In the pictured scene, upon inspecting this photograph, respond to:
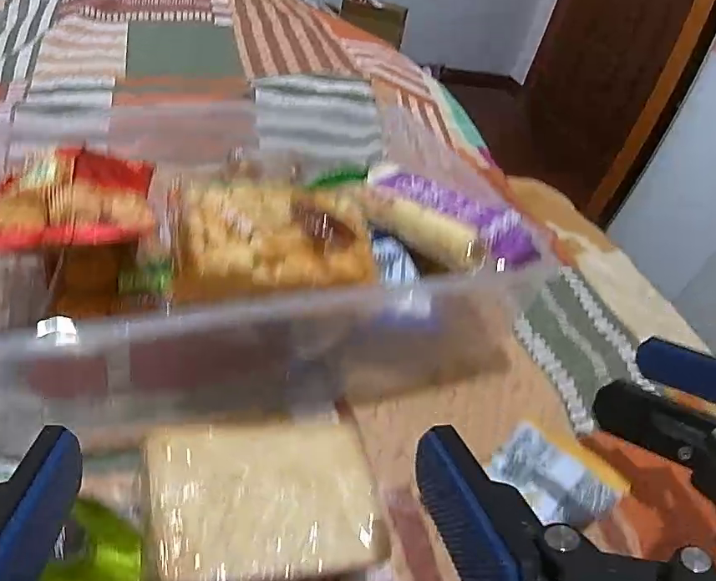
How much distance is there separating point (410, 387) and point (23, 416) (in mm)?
173

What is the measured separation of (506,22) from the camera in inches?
80.67

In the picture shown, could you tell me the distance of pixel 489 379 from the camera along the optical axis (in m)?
0.27

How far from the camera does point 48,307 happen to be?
18.5 centimetres

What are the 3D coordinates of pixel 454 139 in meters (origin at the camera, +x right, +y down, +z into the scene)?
(0.110, -0.162, 0.538)

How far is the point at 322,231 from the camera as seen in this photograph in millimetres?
191

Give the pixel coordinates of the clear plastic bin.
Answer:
[234,343]

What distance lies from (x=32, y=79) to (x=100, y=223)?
31.8 centimetres

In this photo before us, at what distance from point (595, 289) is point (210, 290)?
303 millimetres

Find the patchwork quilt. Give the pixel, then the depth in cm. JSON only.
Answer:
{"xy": [184, 51], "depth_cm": 43.6}

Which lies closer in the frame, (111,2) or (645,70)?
(111,2)

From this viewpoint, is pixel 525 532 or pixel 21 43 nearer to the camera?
pixel 525 532

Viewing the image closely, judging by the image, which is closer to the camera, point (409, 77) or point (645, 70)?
point (409, 77)

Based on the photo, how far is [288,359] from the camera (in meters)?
0.19

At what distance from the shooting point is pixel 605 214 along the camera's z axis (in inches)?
54.84

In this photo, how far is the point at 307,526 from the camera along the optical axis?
0.15 meters

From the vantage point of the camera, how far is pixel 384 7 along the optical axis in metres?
1.39

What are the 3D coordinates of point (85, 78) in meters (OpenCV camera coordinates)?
(-0.227, -0.188, 0.372)
